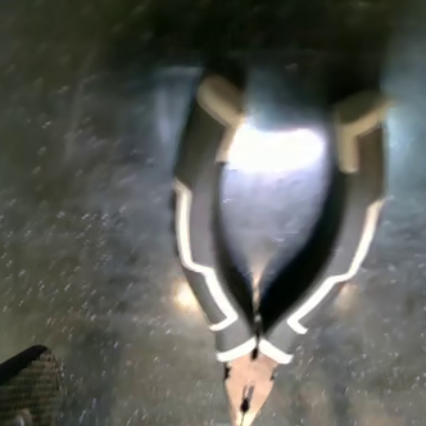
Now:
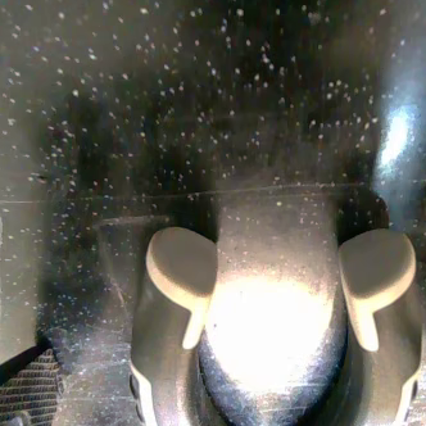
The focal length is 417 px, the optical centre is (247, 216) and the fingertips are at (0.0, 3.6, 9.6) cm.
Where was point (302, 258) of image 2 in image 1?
[304, 113]
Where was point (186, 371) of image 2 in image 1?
[213, 193]
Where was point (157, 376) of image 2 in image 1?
[195, 188]
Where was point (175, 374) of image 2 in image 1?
[208, 186]
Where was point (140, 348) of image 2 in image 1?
[184, 164]
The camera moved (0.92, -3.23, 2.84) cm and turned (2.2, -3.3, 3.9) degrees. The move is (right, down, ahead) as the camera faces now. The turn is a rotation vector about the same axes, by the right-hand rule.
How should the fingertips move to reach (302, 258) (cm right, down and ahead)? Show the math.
Match in image 1: (304, 113)
Lens distortion: small
Without the rotation = (304, 113) rotated by (-2.2, 3.3, -3.9) degrees = (321, 125)
Disparity in y = 125 - 258 = -133 px
Pixels from centre = 125 - 216 = -91 px
Depth = (focal length * move down - pixels from centre * move ahead) / disparity = (417 * (-3.23) - (-91) * 2.84) / (-133) = (-1346.91 - (-258.44)) / (-133) = -1088.47 / (-133) = 8.2 cm
Right of the camera = (x - centre x) * depth / focal length = (302 - 247) * 8.2 / 417 = 1.1 cm
Down from the camera = (y - centre y) * depth / focal length = (258 - 216) * 8.2 / 417 = 0.8 cm
Offset = (right, down, depth) - fingertips = (1.1, 0.8, 8.2) - (0.0, 3.6, 9.6) = (1.1, -2.8, -1.4) cm
Between the fingers? no
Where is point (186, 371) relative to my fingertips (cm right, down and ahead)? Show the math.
Match in image 1: (213, 193)
Lens distortion: small
Without the rotation = (213, 193) rotated by (-2.2, 3.3, -3.9) degrees = (236, 211)
Disparity in y = 211 - 371 = -160 px
Pixels from centre = 211 - 216 = -5 px
Depth = (focal length * move down - pixels from centre * move ahead) / disparity = (417 * (-3.23) - (-5) * 2.84) / (-160) = (-1346.91 - (-14.2)) / (-160) = -1332.71 / (-160) = 8.3 cm
Right of the camera = (x - centre x) * depth / focal length = (186 - 247) * 8.3 / 417 = -1.2 cm
Down from the camera = (y - centre y) * depth / focal length = (371 - 216) * 8.3 / 417 = 3.1 cm
Offset = (right, down, depth) - fingertips = (-1.2, 3.1, 8.3) - (0.0, 3.6, 9.6) = (-1.2, -0.5, -1.3) cm
Between the fingers? yes
